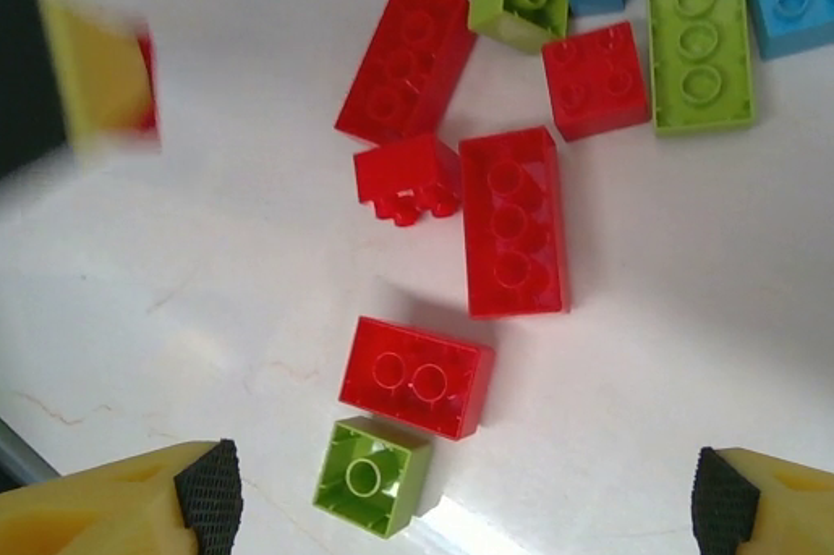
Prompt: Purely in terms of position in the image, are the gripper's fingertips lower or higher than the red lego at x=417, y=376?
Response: lower

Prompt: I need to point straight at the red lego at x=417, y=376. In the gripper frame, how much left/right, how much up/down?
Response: left by 1.7 centimetres; down by 6.7 centimetres

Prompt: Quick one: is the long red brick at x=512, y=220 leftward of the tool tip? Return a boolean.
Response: false

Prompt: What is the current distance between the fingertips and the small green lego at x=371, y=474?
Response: ~14.7 centimetres

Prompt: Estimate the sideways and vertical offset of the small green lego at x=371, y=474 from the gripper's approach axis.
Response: left by 3.4 centimetres; down by 10.4 centimetres

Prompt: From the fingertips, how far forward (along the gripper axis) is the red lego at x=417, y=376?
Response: ~10.9 centimetres

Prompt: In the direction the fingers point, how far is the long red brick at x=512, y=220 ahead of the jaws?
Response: ~13.0 centimetres

